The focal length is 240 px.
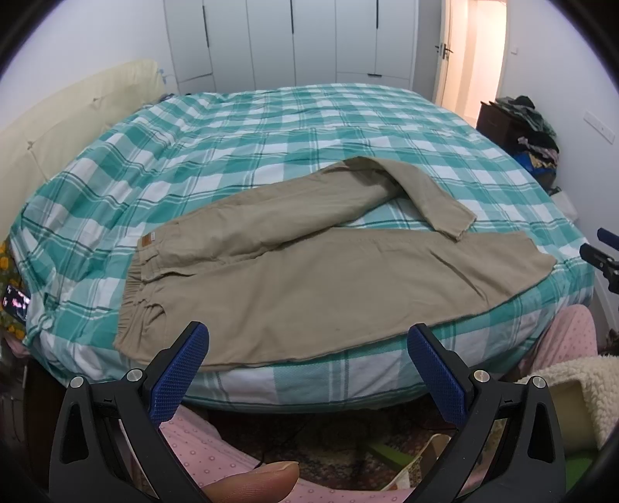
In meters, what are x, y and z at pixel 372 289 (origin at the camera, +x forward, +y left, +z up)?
(0.360, -0.102, -0.052)

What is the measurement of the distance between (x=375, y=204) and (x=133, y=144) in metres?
0.850

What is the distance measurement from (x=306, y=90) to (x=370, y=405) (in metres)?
1.634

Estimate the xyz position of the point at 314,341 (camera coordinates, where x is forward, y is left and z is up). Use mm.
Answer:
(297, -9, -112)

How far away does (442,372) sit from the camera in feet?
0.240

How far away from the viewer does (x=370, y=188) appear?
0.518m

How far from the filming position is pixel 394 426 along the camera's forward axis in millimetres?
569

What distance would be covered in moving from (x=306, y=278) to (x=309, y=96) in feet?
4.037

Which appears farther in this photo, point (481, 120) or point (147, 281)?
point (481, 120)

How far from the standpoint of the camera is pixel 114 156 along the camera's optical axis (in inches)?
21.58

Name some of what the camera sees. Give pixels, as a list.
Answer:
- cream headboard [58, 128]

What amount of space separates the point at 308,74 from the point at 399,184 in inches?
86.33

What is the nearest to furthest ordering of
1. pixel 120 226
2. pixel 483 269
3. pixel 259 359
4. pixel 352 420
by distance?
1. pixel 259 359
2. pixel 483 269
3. pixel 120 226
4. pixel 352 420

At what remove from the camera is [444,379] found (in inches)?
2.77

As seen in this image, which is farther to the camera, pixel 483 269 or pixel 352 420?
pixel 352 420

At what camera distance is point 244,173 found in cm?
61.4

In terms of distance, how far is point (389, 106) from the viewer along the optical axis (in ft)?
3.304

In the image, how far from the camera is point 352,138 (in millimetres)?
732
